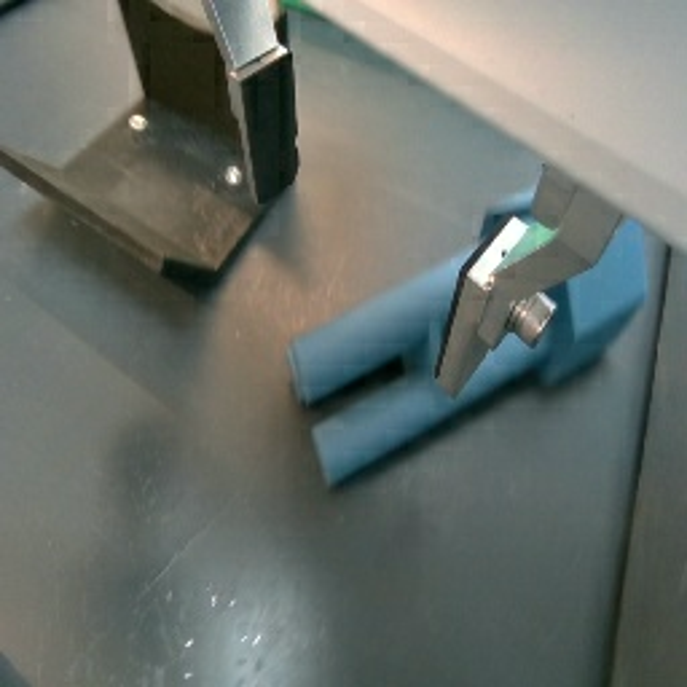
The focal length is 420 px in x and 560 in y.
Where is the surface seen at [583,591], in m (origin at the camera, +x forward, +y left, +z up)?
(0.159, -0.095, -0.072)

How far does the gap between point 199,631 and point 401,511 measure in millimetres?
84

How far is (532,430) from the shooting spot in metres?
0.188

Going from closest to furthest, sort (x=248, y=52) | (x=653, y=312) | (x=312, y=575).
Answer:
(x=248, y=52) → (x=312, y=575) → (x=653, y=312)

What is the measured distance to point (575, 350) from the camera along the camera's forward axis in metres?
0.180

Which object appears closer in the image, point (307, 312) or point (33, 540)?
point (33, 540)

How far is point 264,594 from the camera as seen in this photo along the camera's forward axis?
15.7 centimetres

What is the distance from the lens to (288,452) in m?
0.182

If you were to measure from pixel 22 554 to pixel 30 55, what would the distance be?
11.60 inches

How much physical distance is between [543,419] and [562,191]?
0.124 m

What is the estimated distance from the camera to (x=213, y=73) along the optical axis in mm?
238

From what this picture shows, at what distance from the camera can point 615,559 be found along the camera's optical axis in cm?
16.5

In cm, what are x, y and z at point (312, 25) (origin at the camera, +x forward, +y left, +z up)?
(34.4, 1.9, 19.7)

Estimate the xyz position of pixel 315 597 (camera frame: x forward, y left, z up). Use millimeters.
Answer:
(157, 8, -72)

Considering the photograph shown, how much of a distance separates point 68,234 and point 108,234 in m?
0.069

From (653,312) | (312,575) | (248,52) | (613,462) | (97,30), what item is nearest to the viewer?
(248,52)

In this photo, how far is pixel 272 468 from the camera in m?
0.179

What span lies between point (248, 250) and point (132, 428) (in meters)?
0.092

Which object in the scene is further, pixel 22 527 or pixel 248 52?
pixel 22 527

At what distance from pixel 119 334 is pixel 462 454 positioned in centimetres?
17.0

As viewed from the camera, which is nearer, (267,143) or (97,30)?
(267,143)

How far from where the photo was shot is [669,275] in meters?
0.222

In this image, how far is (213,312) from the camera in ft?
0.702
